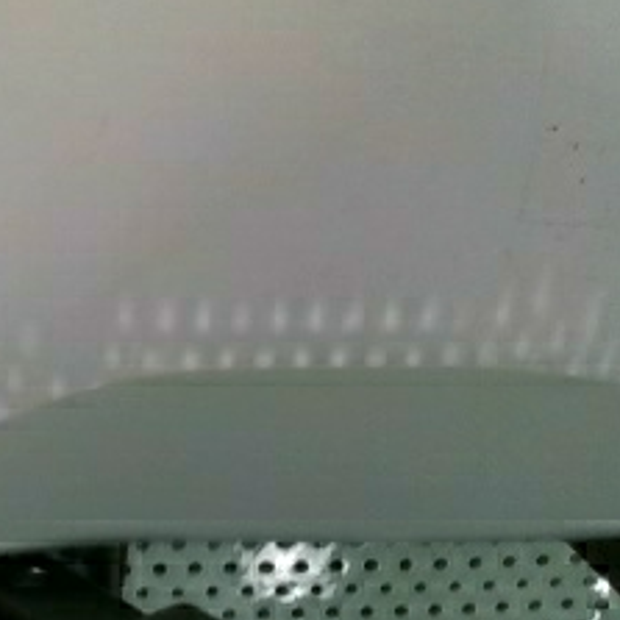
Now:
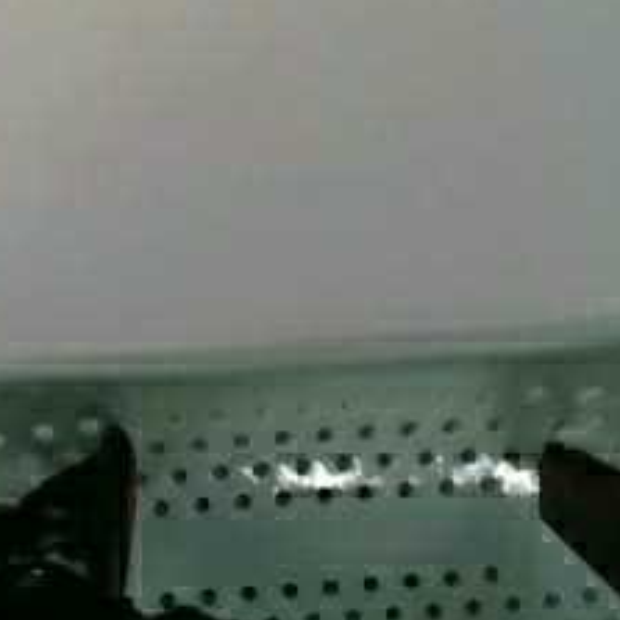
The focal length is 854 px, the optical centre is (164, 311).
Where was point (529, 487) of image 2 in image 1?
out of view
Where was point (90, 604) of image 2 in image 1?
on the gripper
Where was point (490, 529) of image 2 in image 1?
out of view
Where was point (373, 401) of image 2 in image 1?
out of view
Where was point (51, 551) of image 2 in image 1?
on the gripper
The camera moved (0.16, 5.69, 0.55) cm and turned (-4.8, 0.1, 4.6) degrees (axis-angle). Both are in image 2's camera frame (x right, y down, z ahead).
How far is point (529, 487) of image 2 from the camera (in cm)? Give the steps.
Match in image 1: out of view, so can't triangulate
Estimated depth ≈ 16.7 cm
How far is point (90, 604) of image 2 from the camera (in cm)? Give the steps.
Match in image 1: it moves with the camera, so can't triangulate
Estimated depth ≈ 9.7 cm
